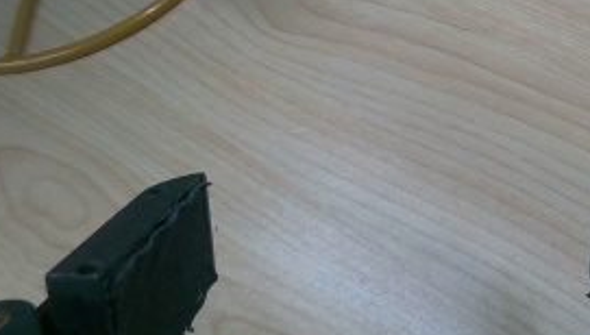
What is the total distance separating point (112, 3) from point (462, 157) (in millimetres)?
149

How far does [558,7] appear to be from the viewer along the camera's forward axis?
0.167 meters

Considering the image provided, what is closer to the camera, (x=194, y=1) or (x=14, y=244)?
(x=14, y=244)

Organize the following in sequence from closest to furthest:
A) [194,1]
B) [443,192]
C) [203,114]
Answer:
[443,192] → [203,114] → [194,1]

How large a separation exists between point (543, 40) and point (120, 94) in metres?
0.152

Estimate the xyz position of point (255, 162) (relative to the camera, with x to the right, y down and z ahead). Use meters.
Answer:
(-0.012, -0.002, 0.154)

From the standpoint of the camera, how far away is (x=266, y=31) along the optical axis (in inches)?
7.08

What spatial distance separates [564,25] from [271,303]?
0.143 m

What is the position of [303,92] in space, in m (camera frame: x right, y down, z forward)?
(0.004, -0.026, 0.164)

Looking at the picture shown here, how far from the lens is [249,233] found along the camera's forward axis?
5.61 inches

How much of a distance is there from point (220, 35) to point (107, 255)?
128 millimetres

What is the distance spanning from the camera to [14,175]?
16.5cm

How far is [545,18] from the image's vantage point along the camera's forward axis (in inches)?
6.53

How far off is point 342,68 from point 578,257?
0.097 m

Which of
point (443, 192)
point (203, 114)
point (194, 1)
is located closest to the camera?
point (443, 192)

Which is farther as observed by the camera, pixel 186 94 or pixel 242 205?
pixel 186 94

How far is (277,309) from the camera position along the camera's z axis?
0.428 ft

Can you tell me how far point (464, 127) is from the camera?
14.9 cm

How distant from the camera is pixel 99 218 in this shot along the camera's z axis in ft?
0.499

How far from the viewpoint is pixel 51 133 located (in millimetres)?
171

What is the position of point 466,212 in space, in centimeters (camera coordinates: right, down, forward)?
(5.1, 1.3, 13.5)

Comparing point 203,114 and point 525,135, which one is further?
point 203,114
